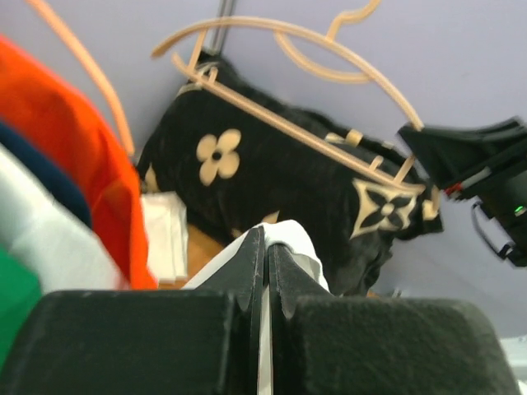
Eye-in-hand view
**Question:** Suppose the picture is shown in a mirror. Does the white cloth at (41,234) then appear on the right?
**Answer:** Yes

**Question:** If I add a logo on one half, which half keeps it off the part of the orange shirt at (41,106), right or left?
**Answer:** Right

